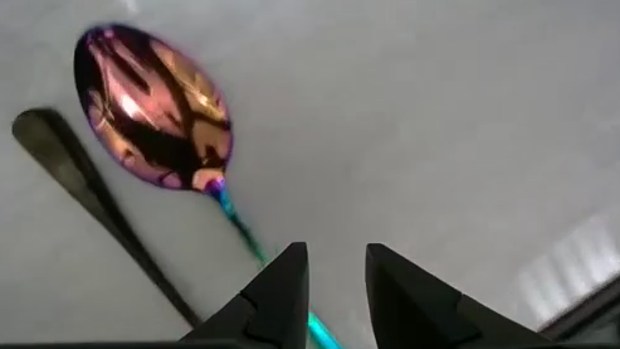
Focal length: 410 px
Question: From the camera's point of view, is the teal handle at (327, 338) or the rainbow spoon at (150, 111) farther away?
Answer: The teal handle.

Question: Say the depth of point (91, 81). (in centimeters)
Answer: Roughly 12.7 centimeters.

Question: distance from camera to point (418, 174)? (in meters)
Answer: Roughly 0.182 meters.

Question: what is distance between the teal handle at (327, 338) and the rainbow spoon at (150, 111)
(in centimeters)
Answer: Roughly 13.0 centimeters.

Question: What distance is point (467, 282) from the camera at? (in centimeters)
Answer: Roughly 20.5 centimeters.

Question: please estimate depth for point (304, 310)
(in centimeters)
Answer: Roughly 9.0 centimeters.

